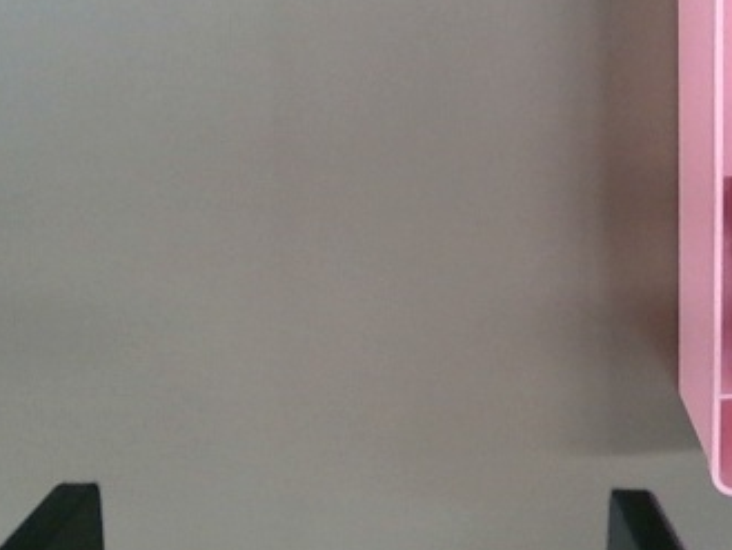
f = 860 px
Q: Which one is closer up, the pink bin or the spot at (459, 475)?
A: pink bin
